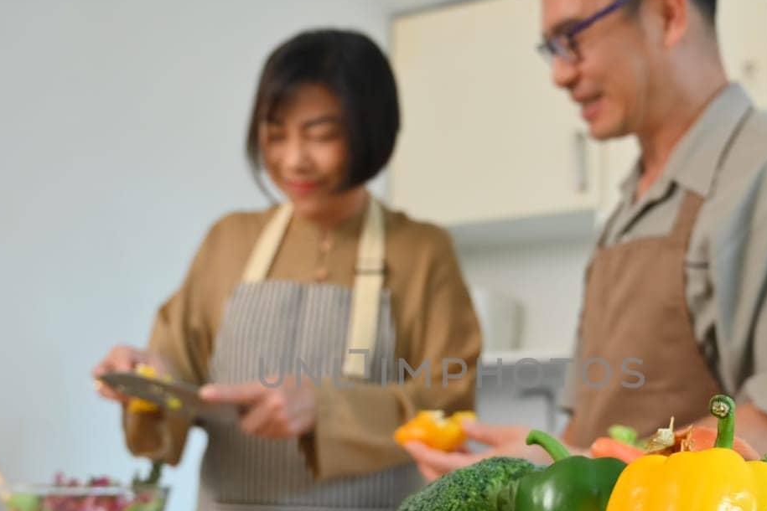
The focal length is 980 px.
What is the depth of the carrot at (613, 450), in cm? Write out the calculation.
Edges: (591, 445), (644, 454)
True size ≈ 3.1 cm
Apparent size = √((644 − 591)² + (454 − 445)²) = 54 px
Distance = focal length × true size / apparent size = 980 × 3.1 / 54 = 56.3 cm
